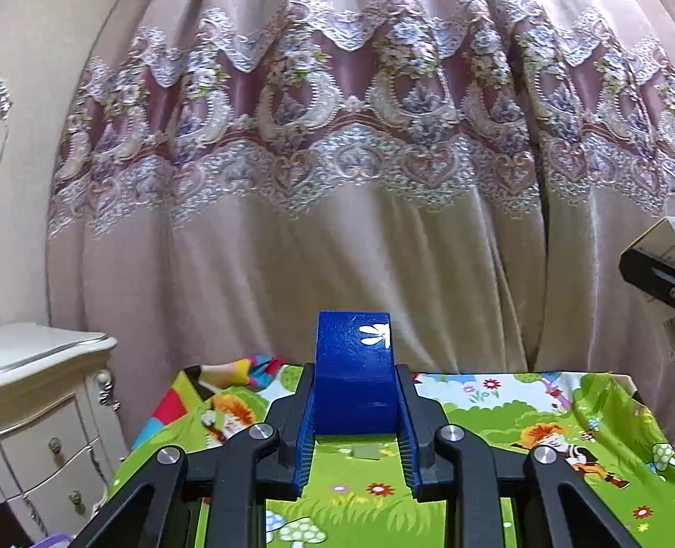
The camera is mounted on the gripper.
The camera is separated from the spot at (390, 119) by 24.7 in.
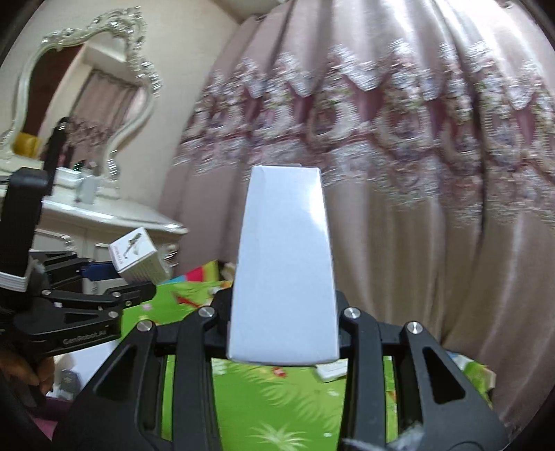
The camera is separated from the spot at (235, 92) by 33.3 in.
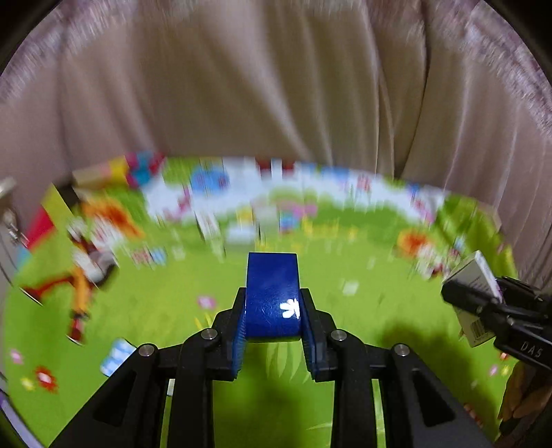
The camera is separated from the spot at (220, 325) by 3.5 in.
